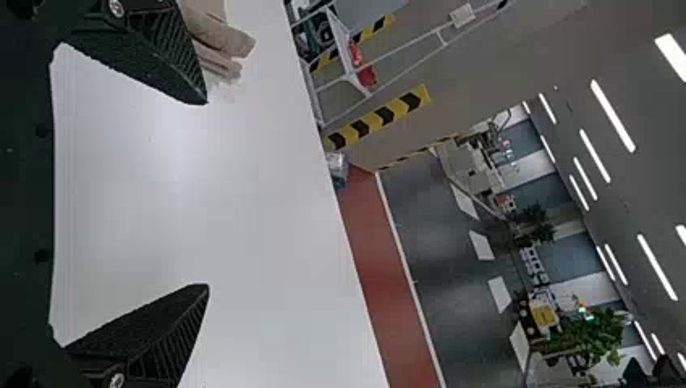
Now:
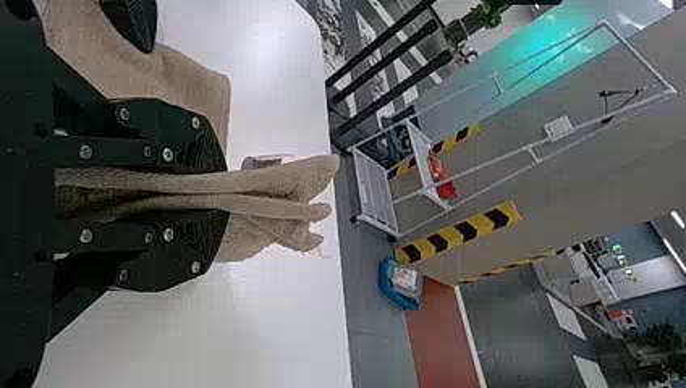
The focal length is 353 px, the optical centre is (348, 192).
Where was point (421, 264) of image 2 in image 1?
[346, 150]
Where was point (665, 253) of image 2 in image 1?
[541, 147]
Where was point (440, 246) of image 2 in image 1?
[363, 131]
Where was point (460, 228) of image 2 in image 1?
[379, 113]
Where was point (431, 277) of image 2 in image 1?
[355, 164]
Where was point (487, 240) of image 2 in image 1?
[403, 122]
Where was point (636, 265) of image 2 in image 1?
[520, 160]
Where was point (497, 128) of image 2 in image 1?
[411, 16]
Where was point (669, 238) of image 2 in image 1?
[544, 135]
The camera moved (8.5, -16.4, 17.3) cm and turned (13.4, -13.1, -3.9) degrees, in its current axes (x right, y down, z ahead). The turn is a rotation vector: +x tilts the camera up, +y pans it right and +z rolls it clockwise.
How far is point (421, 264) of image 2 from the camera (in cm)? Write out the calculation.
Same point in image 1: (346, 150)
Lens distortion: small
Without the rotation = (346, 150) rotated by (-13.4, 13.1, 3.9) degrees = (428, 236)
Parallax in y = 236 - 264 = -28 px
Pixels from centre = 236 - 192 = 44 px
Depth = (focal length · move down - pixels from centre · move ahead) / parallax = (353 · (-16.4) - 44 · 17.3) / (-28) = (-5789.2 - 761.2) / (-28) = -6550.4 / (-28) = 233.9 cm
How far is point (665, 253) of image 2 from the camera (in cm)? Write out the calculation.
Same point in image 1: (541, 147)
Lens distortion: small
Without the rotation = (541, 147) rotated by (-13.4, 13.1, 3.9) degrees = (664, 248)
Parallax in y = 248 - 253 = -5 px, too small to triangulate
Estimated depth ≈ 1038.8 cm
